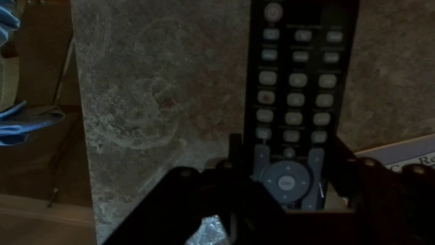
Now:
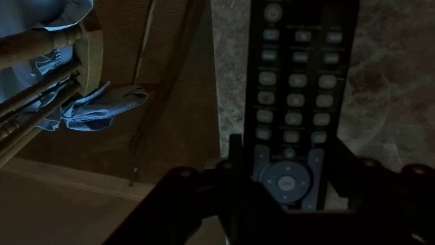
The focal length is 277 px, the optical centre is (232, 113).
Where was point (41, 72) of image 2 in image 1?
out of view
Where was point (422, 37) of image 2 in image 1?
[187, 77]
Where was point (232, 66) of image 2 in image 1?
[91, 89]
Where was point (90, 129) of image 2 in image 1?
[2, 143]
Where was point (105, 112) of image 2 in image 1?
[19, 128]
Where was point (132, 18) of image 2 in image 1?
[59, 46]
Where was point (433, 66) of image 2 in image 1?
[195, 93]
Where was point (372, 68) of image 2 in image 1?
[167, 93]
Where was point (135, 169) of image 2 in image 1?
[55, 190]
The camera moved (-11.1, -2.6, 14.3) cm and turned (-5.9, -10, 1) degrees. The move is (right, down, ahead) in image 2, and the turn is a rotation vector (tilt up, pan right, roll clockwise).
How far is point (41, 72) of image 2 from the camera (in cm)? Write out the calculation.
Same point in image 1: out of view, so can't triangulate
Estimated depth ≈ 40.9 cm
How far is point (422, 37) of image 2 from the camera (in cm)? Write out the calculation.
Same point in image 1: (187, 77)
Lens distortion: small
With the camera's turn undone = (187, 77) rotated by (5.9, 10, -1) degrees = (235, 48)
Shift in x = 235 - 422 = -187 px
Pixels from centre = 235 - 232 = 3 px
Depth = (focal length × move right - pixels from centre × move ahead) / shift = (277 × (-11.1) - 3 × 14.3) / (-187) = (-3074.7 - 42.9) / (-187) = -3117.6 / (-187) = 16.7 cm
